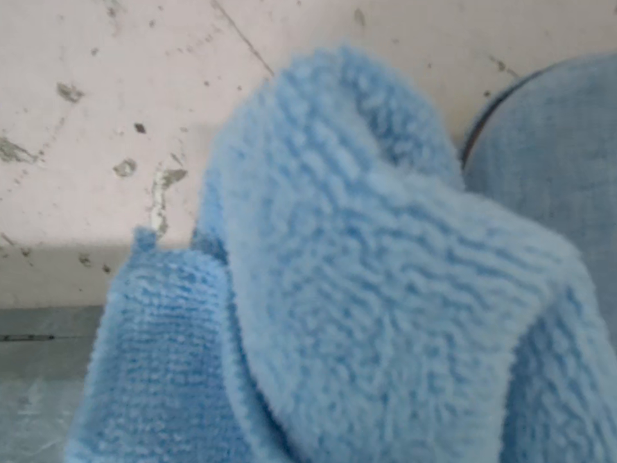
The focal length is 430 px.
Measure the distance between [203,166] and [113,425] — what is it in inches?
2.68

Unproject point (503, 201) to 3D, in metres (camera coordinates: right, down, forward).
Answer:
(0.040, -0.006, 0.084)

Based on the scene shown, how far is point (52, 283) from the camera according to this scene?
0.486ft

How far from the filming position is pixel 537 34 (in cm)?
10.2

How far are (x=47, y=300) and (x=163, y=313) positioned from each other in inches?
3.27

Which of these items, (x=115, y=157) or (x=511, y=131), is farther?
(x=115, y=157)

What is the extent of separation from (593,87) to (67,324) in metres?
0.15

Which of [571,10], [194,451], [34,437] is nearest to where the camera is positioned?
[194,451]

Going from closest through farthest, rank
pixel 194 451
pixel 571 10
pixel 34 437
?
1. pixel 194 451
2. pixel 571 10
3. pixel 34 437

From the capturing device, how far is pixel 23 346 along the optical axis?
0.14m

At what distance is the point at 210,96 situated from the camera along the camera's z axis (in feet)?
0.41

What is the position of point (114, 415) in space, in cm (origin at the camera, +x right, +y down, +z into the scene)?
(-3.4, 3.1, 8.2)

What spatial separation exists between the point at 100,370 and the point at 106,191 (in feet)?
0.21

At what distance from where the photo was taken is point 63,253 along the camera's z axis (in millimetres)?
145

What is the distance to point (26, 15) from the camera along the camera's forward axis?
0.13 meters

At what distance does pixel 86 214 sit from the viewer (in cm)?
14.0

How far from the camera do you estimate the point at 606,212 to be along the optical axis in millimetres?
78

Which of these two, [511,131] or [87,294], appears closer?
[511,131]

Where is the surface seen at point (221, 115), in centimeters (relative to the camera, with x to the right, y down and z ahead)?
(-2.1, -2.8, 12.4)

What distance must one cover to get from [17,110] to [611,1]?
15.5cm

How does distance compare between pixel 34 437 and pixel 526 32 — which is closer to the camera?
pixel 526 32

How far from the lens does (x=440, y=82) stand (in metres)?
0.11

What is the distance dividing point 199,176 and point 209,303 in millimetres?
53
